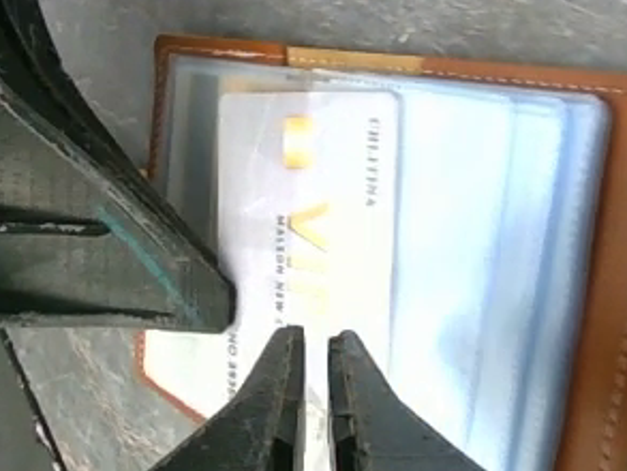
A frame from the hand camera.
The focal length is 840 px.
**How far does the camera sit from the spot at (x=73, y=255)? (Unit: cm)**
20.2

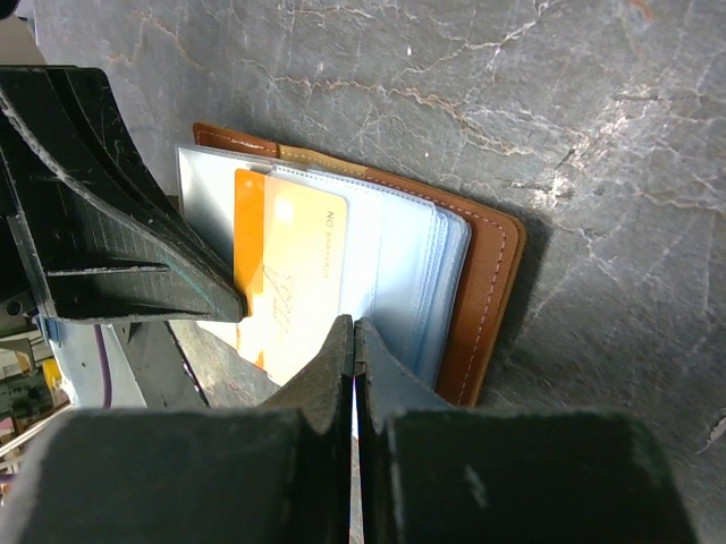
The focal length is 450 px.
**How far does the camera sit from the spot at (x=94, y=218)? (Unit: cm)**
17.8

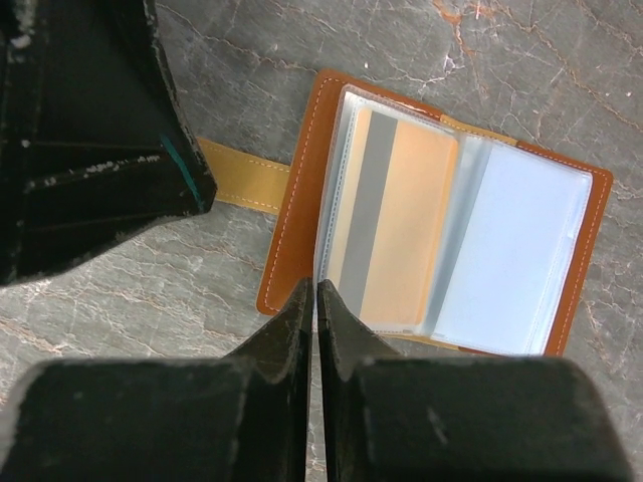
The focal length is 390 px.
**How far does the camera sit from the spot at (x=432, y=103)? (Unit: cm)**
17.8

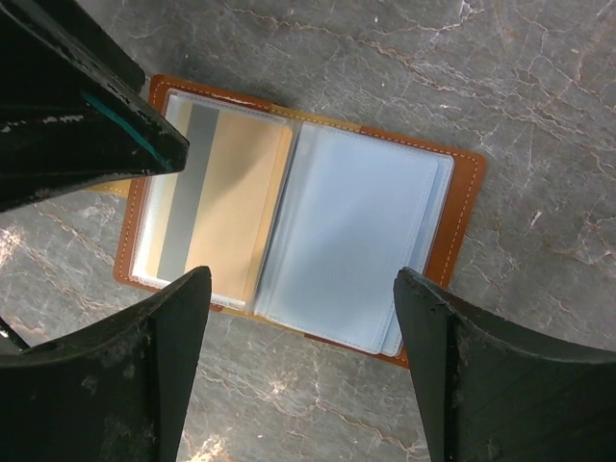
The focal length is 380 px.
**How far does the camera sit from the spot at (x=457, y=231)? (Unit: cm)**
16.8

